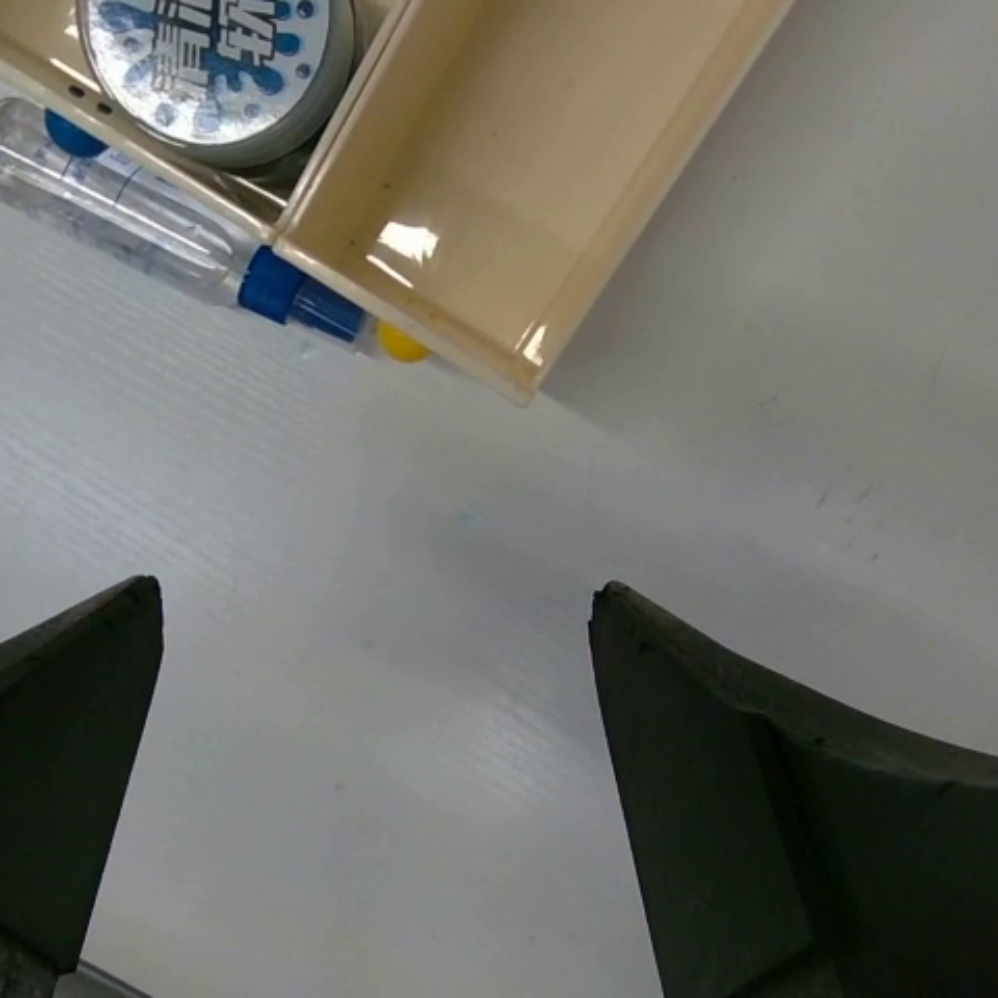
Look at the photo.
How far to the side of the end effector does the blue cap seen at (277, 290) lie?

3.4 centimetres to the left, approximately.

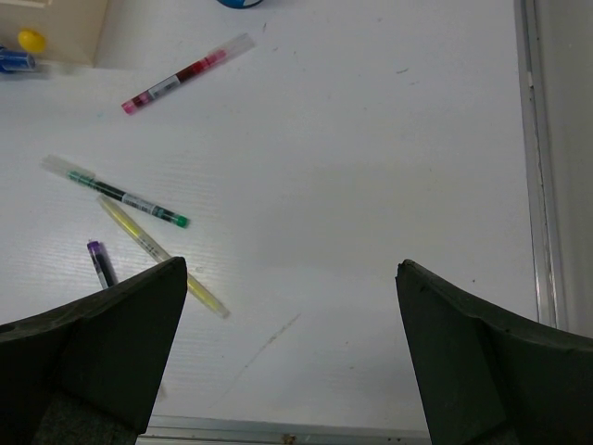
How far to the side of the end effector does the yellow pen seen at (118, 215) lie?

16.0 centimetres to the left, approximately.

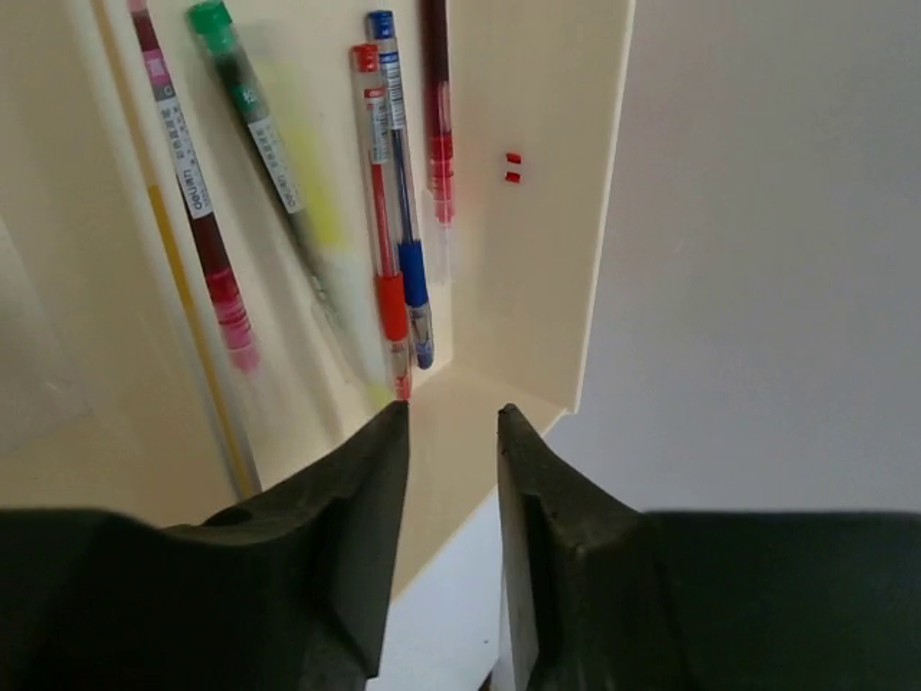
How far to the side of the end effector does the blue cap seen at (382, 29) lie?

2.5 centimetres to the left, approximately.

